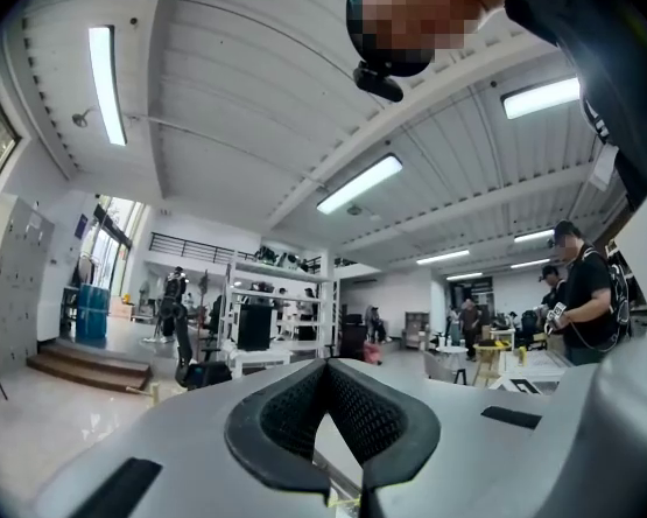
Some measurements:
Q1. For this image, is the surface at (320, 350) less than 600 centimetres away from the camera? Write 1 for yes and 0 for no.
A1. 1

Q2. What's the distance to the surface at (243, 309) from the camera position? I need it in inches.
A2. Close to 62.0 inches.

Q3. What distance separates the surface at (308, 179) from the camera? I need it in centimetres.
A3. It's about 212.5 centimetres away.

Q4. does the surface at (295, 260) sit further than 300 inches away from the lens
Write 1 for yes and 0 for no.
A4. 0

